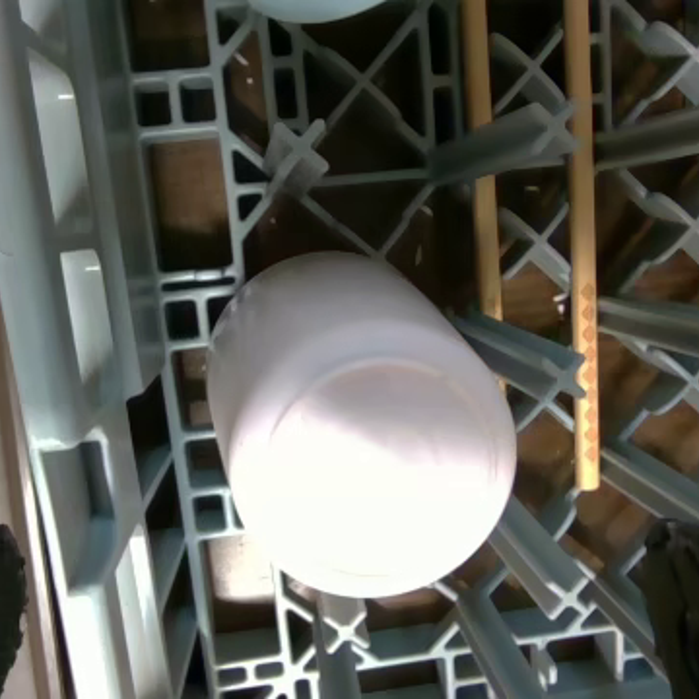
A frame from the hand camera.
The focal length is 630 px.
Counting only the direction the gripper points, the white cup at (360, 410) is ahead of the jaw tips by 3 centimeters.
